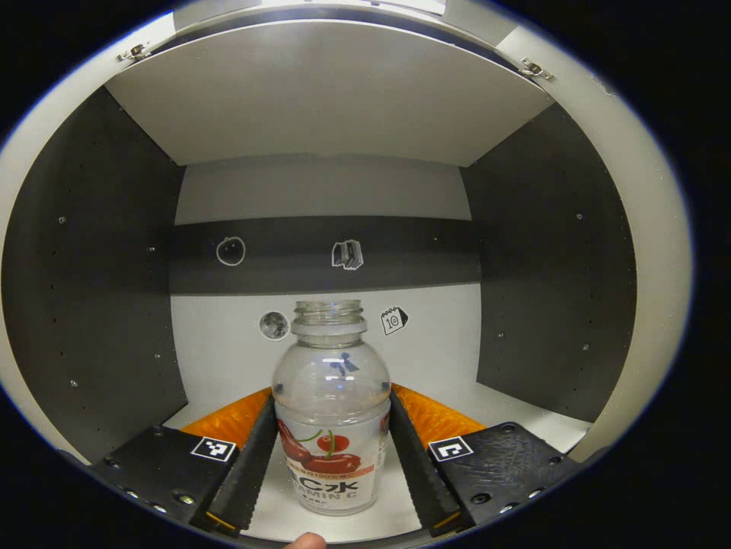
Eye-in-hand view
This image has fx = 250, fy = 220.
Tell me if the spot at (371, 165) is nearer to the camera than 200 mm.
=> nope
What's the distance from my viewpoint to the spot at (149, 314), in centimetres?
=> 20.4
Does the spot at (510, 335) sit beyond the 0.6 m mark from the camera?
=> nope
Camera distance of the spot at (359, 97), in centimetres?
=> 20.2
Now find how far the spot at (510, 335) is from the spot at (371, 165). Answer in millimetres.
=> 342
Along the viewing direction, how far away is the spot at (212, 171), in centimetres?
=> 28.2
